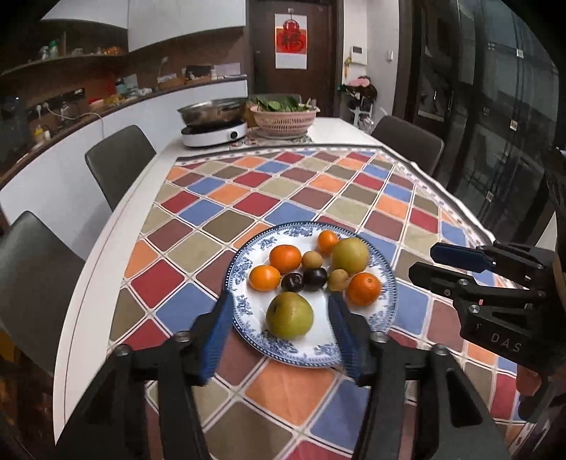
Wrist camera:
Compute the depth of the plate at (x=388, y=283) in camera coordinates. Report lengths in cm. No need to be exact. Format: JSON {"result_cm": 25}
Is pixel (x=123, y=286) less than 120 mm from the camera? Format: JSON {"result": false}
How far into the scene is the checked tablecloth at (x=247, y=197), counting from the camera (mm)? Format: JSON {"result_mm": 419}
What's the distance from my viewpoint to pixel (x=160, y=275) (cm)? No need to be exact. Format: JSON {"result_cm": 28}
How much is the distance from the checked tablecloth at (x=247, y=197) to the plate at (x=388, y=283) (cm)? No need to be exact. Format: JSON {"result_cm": 30}
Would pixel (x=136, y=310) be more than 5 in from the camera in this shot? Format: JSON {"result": true}
